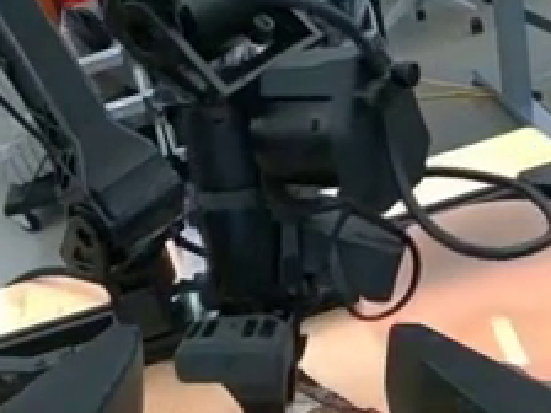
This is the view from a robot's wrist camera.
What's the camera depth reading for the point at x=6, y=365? around 59.1 centimeters
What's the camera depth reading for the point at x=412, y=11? around 377.8 centimeters
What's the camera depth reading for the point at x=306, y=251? around 43.4 centimeters
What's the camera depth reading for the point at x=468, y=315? around 56.8 centimeters
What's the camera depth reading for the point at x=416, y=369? around 9.7 centimeters
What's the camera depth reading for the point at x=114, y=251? around 56.2 centimeters
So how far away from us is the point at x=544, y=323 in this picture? around 55.2 centimeters
